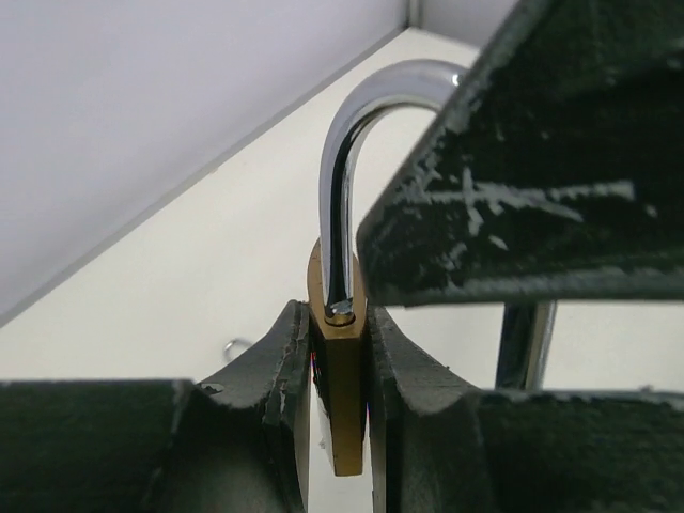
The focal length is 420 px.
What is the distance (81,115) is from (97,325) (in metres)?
0.21

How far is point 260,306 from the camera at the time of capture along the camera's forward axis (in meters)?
0.41

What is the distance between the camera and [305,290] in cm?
41.1

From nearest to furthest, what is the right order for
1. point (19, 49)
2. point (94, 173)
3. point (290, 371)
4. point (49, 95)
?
point (290, 371) < point (19, 49) < point (49, 95) < point (94, 173)

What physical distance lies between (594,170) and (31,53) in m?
0.47

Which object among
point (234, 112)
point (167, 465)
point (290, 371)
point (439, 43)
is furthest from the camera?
point (439, 43)

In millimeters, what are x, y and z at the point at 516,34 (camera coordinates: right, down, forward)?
(20, -26, 48)

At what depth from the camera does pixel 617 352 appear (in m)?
0.34

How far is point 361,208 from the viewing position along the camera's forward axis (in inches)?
18.19

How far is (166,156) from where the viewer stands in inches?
19.88

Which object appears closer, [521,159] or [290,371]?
[521,159]

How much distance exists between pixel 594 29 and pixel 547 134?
0.01 m

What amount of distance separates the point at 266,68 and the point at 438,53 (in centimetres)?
26.0

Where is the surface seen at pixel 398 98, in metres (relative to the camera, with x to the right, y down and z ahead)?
(0.010, -0.028, 0.073)

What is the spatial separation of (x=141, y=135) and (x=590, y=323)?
49.4cm

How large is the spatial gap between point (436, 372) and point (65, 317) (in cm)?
46.0

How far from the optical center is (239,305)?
0.41 metres

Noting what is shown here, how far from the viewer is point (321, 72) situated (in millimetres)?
622

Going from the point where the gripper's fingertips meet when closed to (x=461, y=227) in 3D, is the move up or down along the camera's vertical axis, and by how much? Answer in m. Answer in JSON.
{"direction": "up", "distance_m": 0.022}

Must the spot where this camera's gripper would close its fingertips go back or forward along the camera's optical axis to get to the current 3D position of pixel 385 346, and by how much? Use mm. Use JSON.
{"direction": "back", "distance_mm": 50}

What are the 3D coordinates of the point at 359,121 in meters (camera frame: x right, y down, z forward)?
(0.003, -0.027, 0.082)

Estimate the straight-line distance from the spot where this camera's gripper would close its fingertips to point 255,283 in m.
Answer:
0.29

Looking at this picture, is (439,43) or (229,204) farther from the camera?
(439,43)

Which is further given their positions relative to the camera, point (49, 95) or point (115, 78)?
point (115, 78)

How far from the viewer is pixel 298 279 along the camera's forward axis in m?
0.42

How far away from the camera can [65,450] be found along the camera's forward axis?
0.03 metres

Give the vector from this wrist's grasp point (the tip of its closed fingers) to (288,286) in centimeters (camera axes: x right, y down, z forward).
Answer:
(-5.4, 0.8, 26.6)
